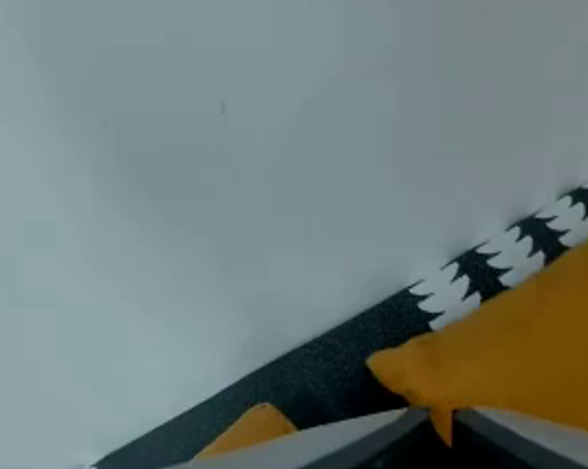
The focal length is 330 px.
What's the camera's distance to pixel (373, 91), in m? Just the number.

0.177

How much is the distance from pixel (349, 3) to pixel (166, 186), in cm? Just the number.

13.2

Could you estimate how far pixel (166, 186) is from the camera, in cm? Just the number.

19.1

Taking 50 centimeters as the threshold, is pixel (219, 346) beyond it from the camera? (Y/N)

N

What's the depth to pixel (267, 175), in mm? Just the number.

196

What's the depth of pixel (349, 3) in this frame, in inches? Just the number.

6.0

